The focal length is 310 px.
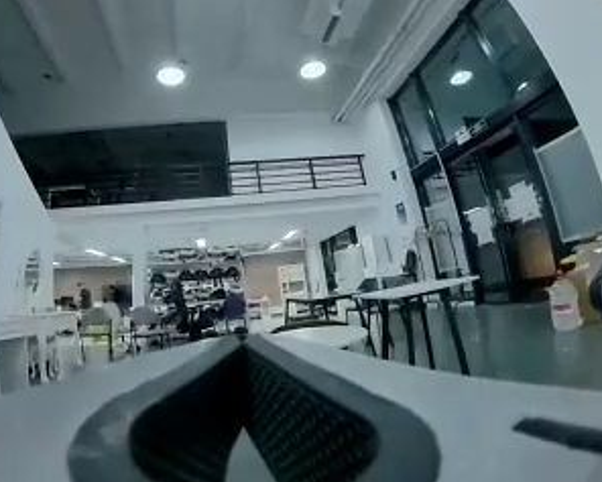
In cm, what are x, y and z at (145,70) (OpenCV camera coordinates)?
(-367.3, -411.0, 601.8)

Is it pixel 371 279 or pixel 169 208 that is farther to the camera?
pixel 169 208

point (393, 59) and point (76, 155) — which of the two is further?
point (76, 155)

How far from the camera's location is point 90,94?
560.6cm

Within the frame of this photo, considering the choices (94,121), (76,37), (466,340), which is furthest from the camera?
(94,121)

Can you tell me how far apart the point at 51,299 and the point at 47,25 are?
211.68 inches

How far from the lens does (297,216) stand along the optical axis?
695.2cm

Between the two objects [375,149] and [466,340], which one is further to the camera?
[375,149]

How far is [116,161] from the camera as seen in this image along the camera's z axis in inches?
281.15

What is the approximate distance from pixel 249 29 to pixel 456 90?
4265mm

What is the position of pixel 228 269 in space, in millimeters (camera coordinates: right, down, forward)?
(-1481, 620, 6323)

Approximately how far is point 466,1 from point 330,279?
734.2cm

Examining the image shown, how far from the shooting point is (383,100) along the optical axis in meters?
6.70

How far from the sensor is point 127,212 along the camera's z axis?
5651 millimetres

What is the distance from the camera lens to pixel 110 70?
18.391 ft

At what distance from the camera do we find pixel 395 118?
21.862 feet

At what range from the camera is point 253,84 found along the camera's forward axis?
22.644 feet

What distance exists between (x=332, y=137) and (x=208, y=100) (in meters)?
3.23

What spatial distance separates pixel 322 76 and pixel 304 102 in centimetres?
80.9

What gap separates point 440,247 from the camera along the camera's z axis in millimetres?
6085

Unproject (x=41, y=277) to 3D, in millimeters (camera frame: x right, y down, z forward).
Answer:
(-3495, 655, 3335)

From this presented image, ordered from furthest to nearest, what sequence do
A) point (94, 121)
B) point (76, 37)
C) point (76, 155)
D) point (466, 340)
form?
point (76, 155), point (94, 121), point (76, 37), point (466, 340)

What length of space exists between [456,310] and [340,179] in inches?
150.13
